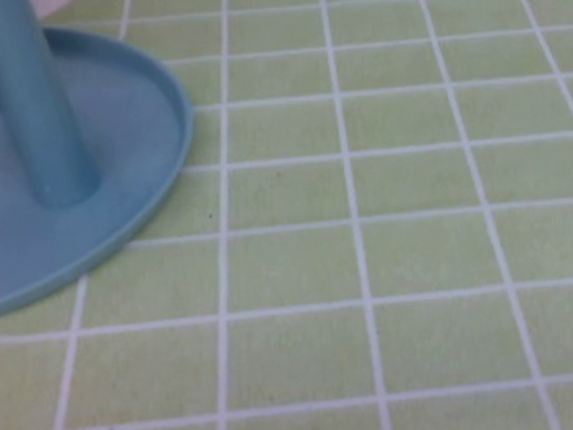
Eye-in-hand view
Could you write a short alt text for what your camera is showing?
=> A blue stand with a round base and an upright post sits on a green surface with a white grid pattern.
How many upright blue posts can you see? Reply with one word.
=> One
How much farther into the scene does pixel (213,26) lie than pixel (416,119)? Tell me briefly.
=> Roughly 6.3 centimeters farther from the camera.
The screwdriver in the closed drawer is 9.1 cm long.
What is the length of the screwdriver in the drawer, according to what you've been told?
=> The screwdriver in the drawer is 9.1 cm long.
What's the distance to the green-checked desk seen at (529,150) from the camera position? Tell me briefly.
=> The depth is 39.9 centimeters.
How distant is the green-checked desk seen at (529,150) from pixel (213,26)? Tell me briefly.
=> They're about 17.3 centimeters apart.
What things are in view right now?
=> I can see a blue round base with a post, a green surface with white grid lines, and a bit of something pale pink at the top left edge.
